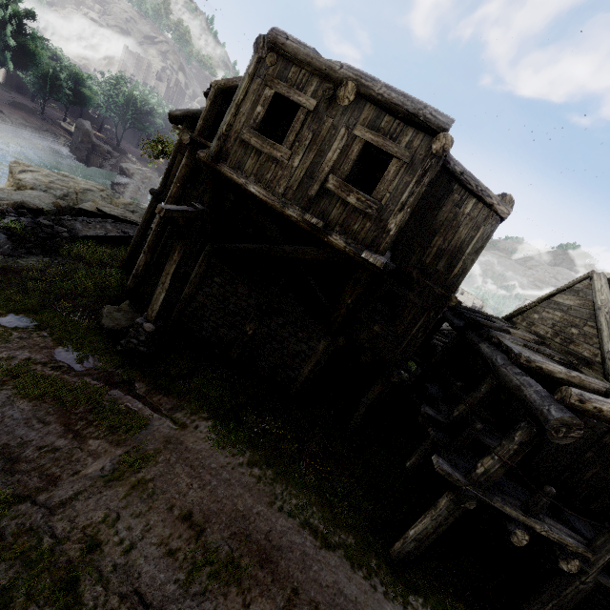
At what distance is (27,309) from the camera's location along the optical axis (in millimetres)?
8562

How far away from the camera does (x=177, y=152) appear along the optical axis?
12703 mm

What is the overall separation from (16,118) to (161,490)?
177ft

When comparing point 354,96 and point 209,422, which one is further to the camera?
point 209,422

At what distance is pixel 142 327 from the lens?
8.53 meters

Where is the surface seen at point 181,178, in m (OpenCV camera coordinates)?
(-4.10, -4.20, 10.13)

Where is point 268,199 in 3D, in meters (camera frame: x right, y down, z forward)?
(-0.86, -2.47, 7.14)

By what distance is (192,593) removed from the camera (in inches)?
183

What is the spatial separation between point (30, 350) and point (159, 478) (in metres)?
4.55

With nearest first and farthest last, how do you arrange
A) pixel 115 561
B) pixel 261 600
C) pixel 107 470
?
pixel 115 561, pixel 261 600, pixel 107 470

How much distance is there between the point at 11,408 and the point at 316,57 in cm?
929

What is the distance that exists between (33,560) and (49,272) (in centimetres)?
1036

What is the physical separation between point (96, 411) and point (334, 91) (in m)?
8.51

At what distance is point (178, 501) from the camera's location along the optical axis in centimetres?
571

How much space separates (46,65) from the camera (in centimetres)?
4138

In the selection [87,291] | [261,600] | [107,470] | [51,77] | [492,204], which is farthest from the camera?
[51,77]

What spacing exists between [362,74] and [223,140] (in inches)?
133

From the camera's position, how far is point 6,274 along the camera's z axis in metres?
10.3

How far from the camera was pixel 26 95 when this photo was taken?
5241 centimetres

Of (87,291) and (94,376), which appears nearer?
(94,376)

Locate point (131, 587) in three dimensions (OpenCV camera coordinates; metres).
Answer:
(-2.50, 4.07, 4.39)

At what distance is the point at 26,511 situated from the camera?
4.60 metres

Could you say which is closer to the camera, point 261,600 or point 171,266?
point 261,600
